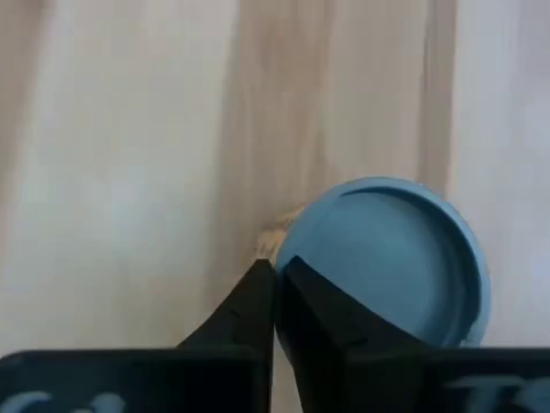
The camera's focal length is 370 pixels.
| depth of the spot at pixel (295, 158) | 0.171 metres |
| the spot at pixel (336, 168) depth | 0.173 metres |
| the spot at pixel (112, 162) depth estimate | 0.161 metres |
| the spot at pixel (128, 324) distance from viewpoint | 0.155 metres |
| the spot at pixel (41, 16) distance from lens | 0.164 metres |
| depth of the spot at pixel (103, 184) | 0.160 metres |
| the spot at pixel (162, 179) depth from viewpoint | 0.163 metres |
